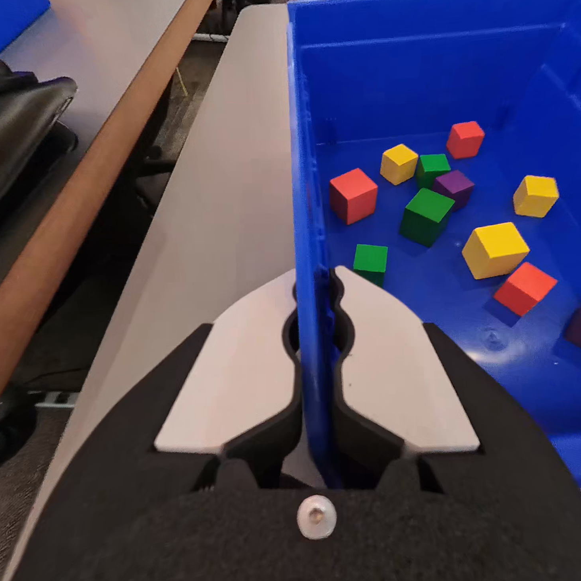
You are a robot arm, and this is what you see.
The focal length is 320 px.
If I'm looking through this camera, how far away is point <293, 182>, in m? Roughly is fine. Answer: Close to 0.13 m.
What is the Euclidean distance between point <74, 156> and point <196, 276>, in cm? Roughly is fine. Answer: Roughly 12 cm.
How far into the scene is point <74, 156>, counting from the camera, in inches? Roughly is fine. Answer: Depth: 10 in.
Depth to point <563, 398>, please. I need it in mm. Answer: Roughly 158 mm from the viewpoint.
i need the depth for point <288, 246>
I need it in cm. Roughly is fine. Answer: Roughly 24 cm from the viewpoint.
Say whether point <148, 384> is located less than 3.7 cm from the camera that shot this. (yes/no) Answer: no
